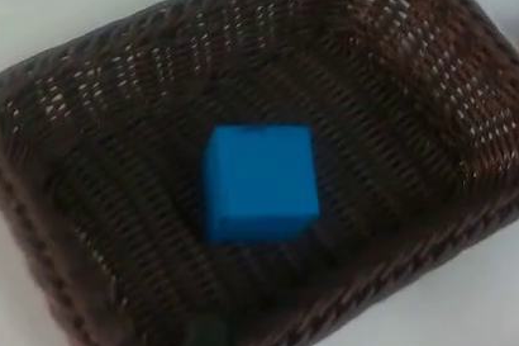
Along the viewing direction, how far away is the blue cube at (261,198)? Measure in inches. 15.1 inches.
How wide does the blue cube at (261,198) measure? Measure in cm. 5.7 centimeters.
